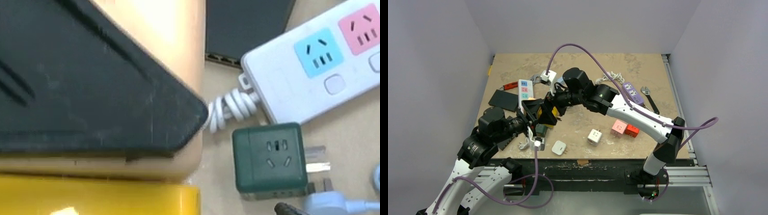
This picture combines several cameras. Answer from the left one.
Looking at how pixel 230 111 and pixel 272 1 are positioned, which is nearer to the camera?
pixel 230 111

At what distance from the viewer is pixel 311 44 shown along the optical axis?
411mm

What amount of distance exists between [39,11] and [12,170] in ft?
0.120

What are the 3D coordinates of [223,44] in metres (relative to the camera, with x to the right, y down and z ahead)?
(0.032, -0.062, 0.461)

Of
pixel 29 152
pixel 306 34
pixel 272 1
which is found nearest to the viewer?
pixel 29 152

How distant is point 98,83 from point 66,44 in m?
0.011

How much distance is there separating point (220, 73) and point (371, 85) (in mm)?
143

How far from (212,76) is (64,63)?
1.278ft

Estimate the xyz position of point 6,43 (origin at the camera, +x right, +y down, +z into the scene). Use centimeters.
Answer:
(-3.8, -1.3, 9.1)

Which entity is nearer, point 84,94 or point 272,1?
point 84,94

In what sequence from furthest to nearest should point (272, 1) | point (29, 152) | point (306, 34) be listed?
1. point (272, 1)
2. point (306, 34)
3. point (29, 152)

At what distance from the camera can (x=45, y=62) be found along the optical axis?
0.091 m

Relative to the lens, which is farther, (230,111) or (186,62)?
(230,111)

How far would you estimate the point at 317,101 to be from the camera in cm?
41.3

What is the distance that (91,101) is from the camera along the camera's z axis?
91 millimetres

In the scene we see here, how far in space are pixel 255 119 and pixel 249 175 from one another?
0.285ft

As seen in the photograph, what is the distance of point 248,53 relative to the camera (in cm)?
41.5

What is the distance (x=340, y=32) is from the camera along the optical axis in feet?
1.346

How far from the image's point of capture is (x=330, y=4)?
0.476 meters

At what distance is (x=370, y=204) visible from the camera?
1.246 feet

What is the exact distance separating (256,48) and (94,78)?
373mm

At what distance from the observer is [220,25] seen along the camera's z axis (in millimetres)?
470

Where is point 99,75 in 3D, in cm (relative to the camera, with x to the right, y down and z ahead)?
(-1.9, -0.7, 9.2)
